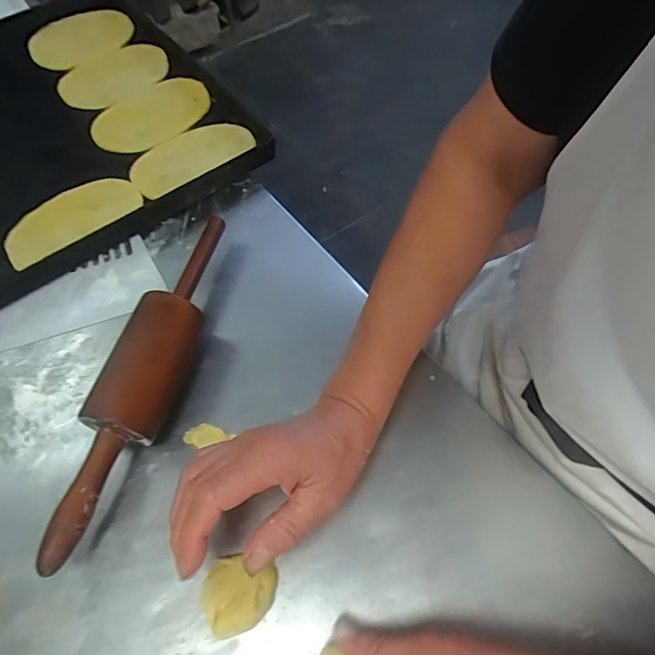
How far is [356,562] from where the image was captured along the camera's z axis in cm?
34.4

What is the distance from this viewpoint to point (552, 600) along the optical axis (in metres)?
0.325

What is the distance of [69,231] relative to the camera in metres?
0.460

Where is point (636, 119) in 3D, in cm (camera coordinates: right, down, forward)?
(14.6, -9.8, 21.9)

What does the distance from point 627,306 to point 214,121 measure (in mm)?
495

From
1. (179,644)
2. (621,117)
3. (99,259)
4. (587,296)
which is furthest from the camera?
(99,259)

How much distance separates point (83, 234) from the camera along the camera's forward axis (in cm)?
45.5

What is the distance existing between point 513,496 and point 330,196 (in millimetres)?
1302

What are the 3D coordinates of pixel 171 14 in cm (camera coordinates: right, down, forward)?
(-46.2, -92.8, 140.9)

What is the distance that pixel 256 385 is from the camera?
1.359ft

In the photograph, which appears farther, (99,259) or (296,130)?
(296,130)

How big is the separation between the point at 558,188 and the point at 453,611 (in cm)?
30.0

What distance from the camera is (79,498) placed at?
1.077 ft

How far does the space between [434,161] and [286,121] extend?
131.4 cm

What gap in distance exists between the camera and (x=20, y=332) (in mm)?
437

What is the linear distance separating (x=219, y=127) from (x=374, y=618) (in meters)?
0.518

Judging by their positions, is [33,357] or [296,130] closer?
[33,357]

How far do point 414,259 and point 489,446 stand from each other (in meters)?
0.173

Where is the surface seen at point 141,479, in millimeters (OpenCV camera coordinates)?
(-147, 121, 370)

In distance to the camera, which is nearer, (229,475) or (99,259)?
(229,475)

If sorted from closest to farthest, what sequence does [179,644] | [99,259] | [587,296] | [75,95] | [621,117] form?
[621,117]
[587,296]
[179,644]
[99,259]
[75,95]

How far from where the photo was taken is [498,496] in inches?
14.85

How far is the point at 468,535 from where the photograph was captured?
359 millimetres
